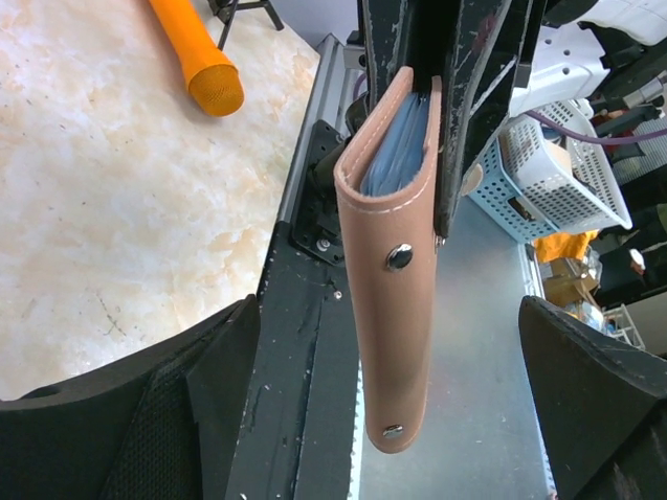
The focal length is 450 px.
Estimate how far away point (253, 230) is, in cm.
41.7
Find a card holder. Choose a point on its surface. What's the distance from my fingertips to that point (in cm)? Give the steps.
Where the fingertips would meet: at (388, 307), depth ≈ 14.9 cm
Card holder: at (385, 167), depth ≈ 10.6 cm
Ahead = object depth − fingertip depth = 10.6 − 14.9 = -4.3 cm
Right of the fingertips ≈ -0.1 cm
Down from the fingertips ≈ -3.8 cm
Distance = √(ahead² + right² + down²) = √((-4.3)² + (-0.1)² + (-3.8)²) = 5.7 cm
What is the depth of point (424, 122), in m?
0.125
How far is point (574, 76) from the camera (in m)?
0.436
